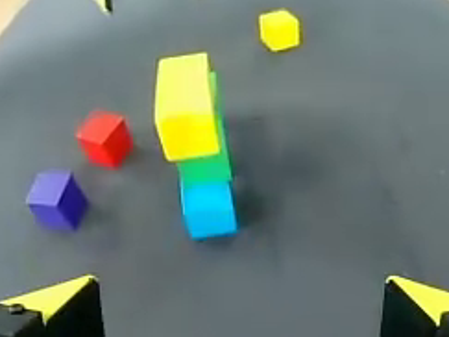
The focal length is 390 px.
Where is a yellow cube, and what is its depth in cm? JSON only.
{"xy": [183, 102], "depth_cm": 20.1}
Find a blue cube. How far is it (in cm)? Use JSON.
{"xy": [209, 210], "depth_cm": 23.1}
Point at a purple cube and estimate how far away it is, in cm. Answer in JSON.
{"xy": [56, 200], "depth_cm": 23.7}
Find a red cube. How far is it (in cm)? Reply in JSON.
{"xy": [106, 141], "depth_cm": 28.0}
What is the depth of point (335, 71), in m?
0.363
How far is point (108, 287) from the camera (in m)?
0.224
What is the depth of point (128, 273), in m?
0.231
